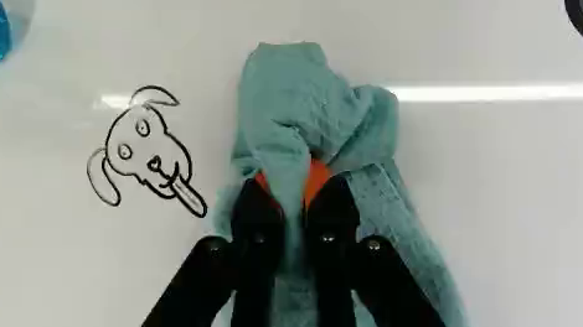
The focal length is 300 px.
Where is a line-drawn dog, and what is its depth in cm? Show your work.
Pixel: (140, 149)
Opposite edges: (88, 174), (185, 148)
Size in the image = sqrt((185 - 88)^2 + (174 - 148)^2) = 100 px
Physical size ≈ 7.3 cm
Distance = focal length * physical size / size in the image = 300 * 7.3 / 100 = 21.9 cm
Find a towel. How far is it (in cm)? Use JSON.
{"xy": [300, 112], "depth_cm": 15.9}
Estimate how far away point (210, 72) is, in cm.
23.7
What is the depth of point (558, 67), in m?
0.24
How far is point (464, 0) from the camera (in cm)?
25.5
